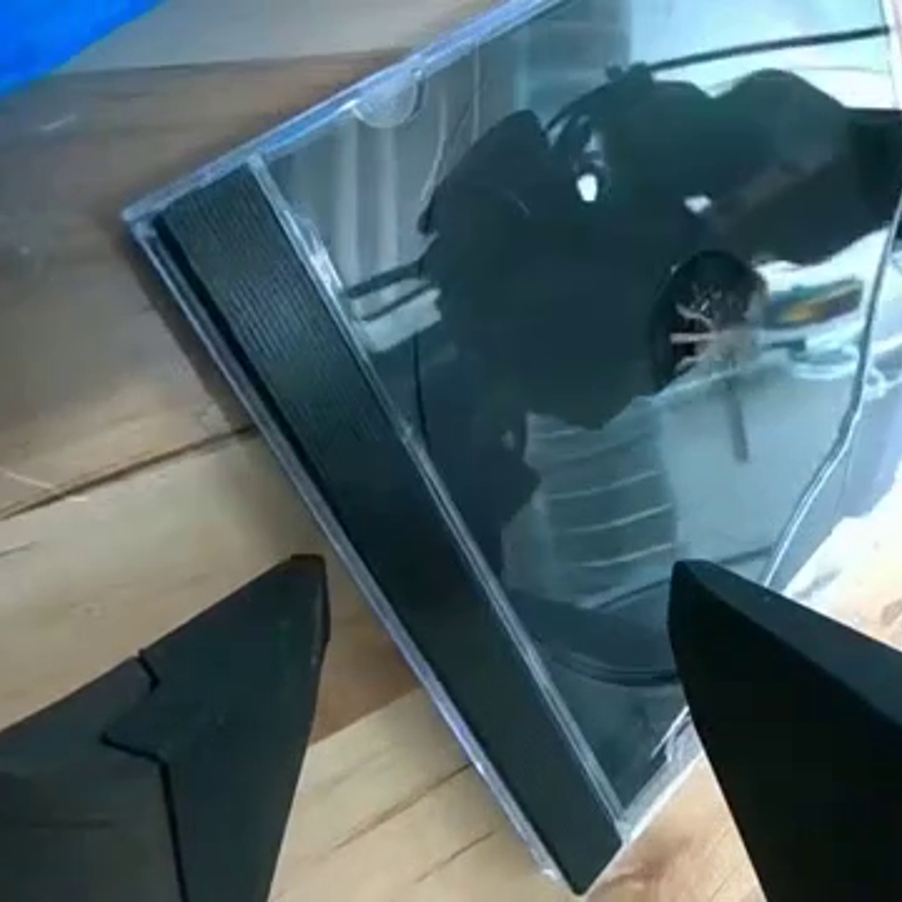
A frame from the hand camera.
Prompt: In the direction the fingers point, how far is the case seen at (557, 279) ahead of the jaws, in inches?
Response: 1.1

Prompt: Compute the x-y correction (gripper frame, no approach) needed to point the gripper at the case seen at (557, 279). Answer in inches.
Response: 0.3 right and 1.5 up

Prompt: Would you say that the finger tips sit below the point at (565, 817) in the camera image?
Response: no

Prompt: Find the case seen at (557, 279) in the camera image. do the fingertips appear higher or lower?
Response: lower

